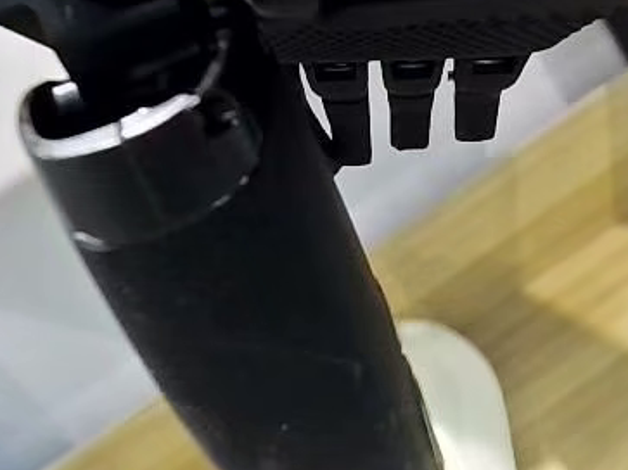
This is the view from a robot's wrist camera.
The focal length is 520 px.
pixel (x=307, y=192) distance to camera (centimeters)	6.3
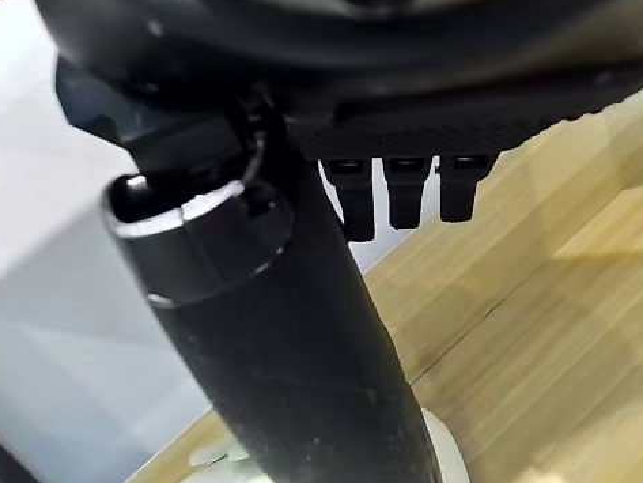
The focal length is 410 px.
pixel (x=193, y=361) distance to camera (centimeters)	6.3
